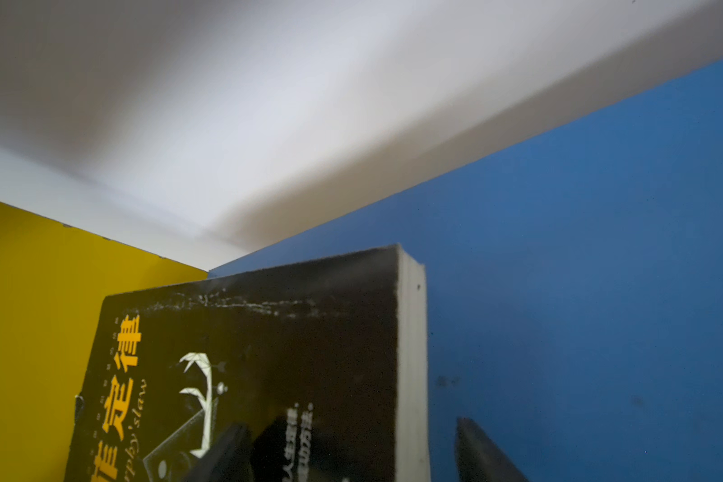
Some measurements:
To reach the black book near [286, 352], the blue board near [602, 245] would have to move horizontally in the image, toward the left.
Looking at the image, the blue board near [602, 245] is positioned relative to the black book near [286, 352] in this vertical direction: up.
